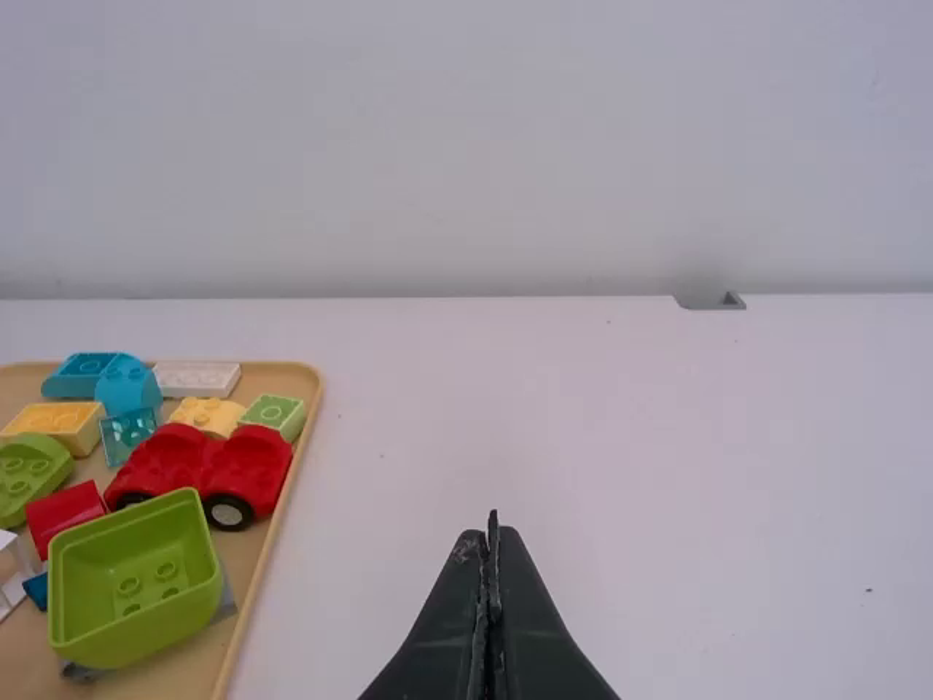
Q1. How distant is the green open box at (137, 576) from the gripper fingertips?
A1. Approximately 24.9 cm

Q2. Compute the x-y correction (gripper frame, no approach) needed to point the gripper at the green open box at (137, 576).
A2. 16.3 cm to the left, 14.1 cm down

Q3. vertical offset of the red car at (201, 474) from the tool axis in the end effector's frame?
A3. 13.2 cm down

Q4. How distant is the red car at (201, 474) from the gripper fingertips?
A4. Approximately 28.3 cm

